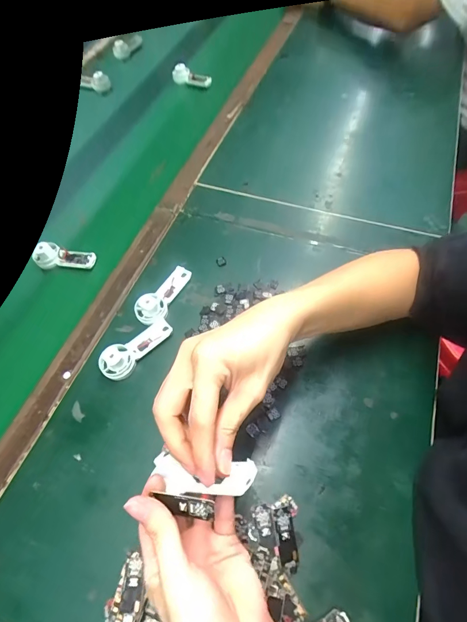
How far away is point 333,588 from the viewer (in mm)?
298

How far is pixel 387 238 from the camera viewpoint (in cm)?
49.7

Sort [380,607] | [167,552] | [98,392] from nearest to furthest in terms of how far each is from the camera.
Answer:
1. [167,552]
2. [380,607]
3. [98,392]

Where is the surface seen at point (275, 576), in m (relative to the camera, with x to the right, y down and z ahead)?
(0.037, 0.233, 0.299)

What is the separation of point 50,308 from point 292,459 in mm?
409

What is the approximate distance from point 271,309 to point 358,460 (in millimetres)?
190

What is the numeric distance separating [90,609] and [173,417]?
0.214m

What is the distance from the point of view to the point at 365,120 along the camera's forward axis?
70.5 cm

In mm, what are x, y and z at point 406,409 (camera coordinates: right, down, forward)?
(189, 107, 371)

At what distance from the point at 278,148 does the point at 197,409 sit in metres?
0.781

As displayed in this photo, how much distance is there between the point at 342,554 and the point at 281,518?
6.3cm

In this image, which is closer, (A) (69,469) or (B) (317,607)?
(B) (317,607)

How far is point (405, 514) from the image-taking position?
322 millimetres

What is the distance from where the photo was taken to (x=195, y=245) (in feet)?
1.661

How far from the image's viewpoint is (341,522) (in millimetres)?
324

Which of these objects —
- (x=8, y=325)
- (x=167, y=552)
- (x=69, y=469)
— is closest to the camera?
(x=167, y=552)

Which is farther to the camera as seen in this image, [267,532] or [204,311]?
[204,311]

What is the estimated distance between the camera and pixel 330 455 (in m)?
0.353

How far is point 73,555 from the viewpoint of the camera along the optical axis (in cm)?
32.0

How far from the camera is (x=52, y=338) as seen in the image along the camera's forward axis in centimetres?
52.6

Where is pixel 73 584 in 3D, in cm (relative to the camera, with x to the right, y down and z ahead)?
(-14.5, 24.8, 30.8)

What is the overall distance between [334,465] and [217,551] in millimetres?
149

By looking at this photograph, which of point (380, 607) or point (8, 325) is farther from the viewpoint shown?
point (8, 325)
